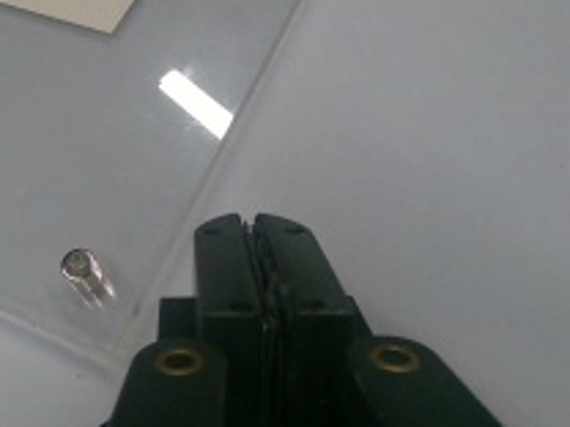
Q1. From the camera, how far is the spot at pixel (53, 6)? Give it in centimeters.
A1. 18.5

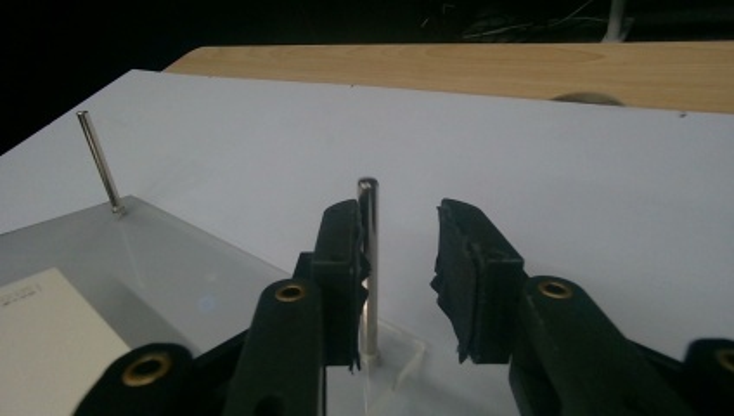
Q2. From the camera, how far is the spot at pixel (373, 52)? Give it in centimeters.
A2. 36.7

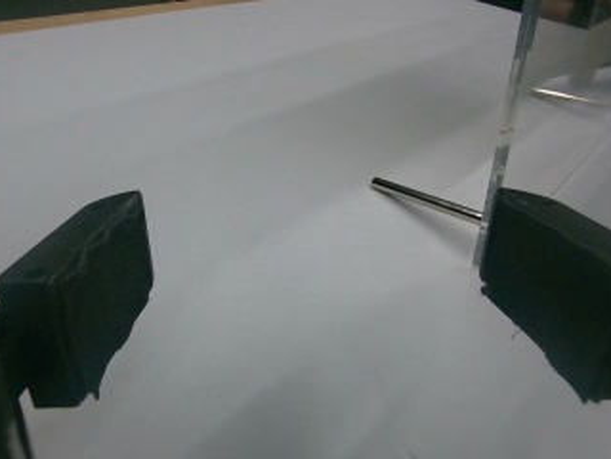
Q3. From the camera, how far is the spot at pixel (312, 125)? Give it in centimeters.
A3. 26.2

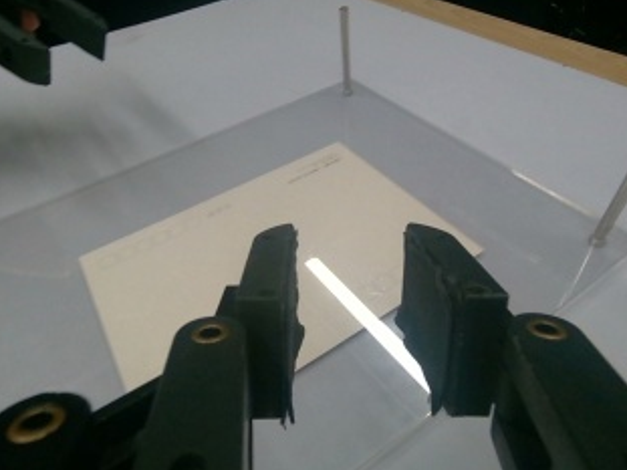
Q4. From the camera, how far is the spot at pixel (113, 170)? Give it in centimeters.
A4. 30.9

